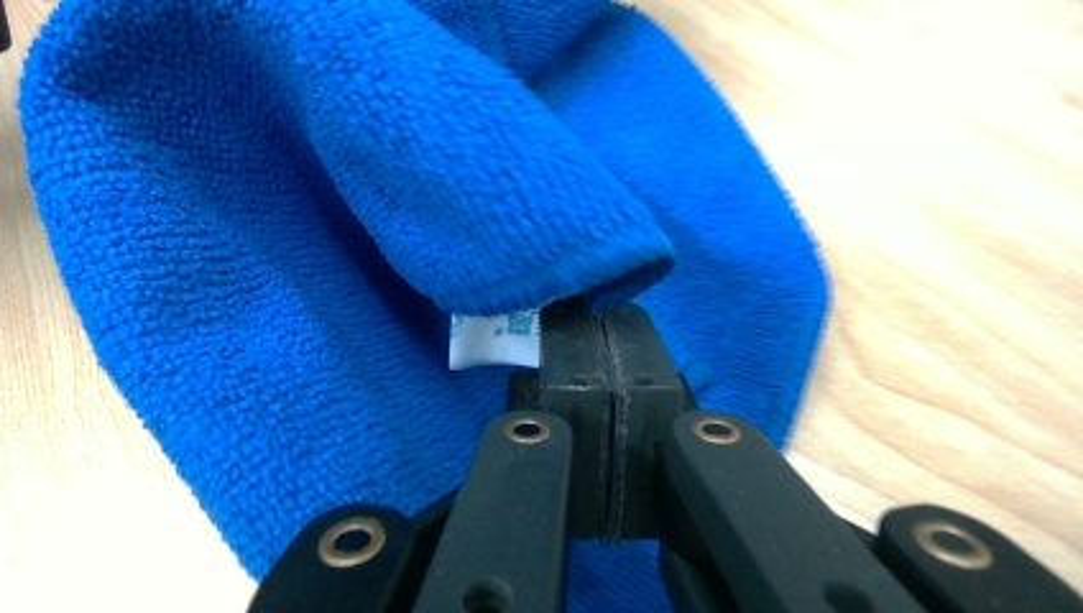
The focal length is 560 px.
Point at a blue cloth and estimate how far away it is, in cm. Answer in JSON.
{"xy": [302, 243], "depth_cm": 11.0}
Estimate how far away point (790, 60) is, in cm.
18.2
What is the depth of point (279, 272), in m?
0.104
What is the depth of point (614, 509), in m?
0.078
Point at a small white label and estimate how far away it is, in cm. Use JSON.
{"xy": [499, 338], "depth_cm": 11.3}
